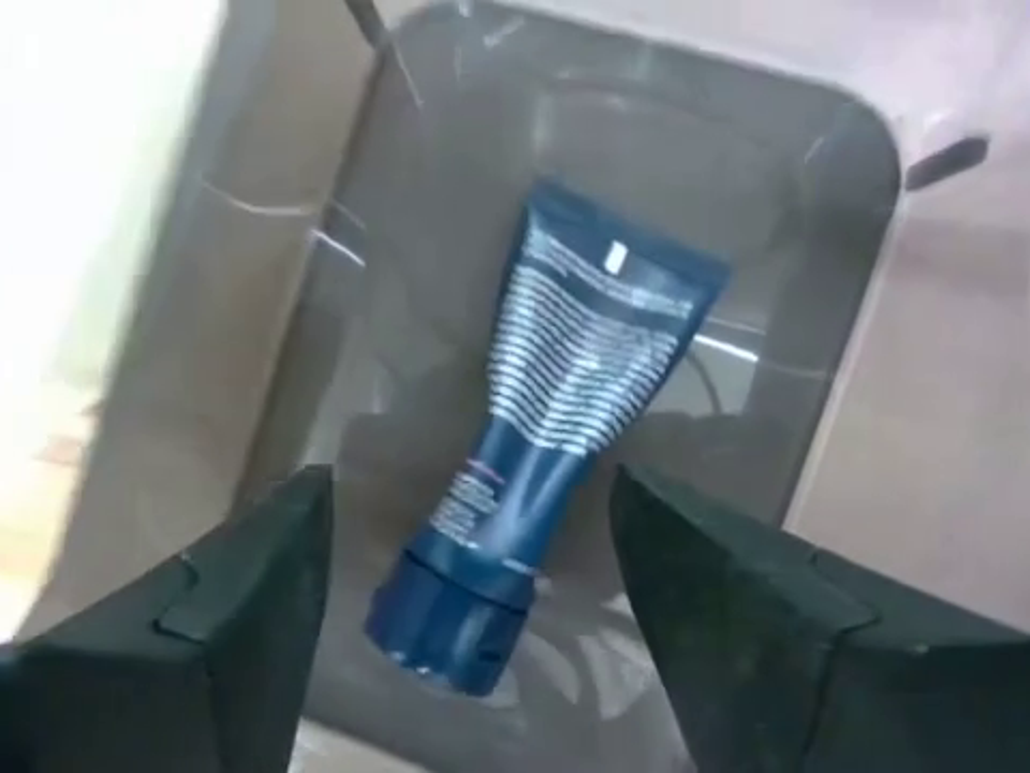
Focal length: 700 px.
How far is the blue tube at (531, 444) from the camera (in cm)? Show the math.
Real size ≈ 10.7 cm
Endpoints: (424, 673), (634, 226)
Size in pixels = √((634 - 424)² + (673 - 226)²) = 494 px
Depth = focal length × real size / size in pixels = 700 × 10.7 / 494 = 15.2 cm
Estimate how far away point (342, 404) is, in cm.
17.2
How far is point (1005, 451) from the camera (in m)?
0.145
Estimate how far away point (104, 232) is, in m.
0.183
